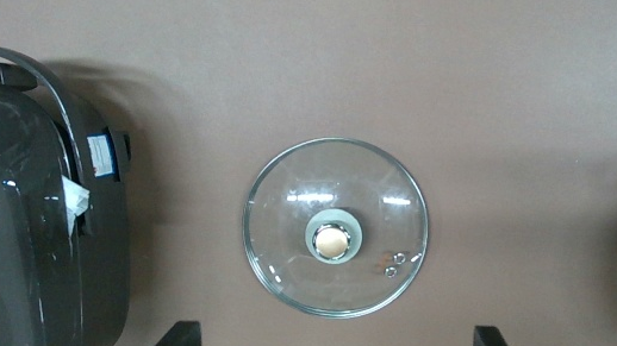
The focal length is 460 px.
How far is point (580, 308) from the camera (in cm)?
61.2
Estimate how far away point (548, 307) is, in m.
0.61
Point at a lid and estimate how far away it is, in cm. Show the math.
Position in the image: (335, 212)
Edges: (243, 227), (427, 227)
Span in pixels = 427 - 243 = 184 px
Actual span ≈ 24.0 cm
Depth = focal length · actual span / span in pixels = 460 · 24.0 / 184 = 60.0 cm
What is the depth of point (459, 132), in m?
0.59
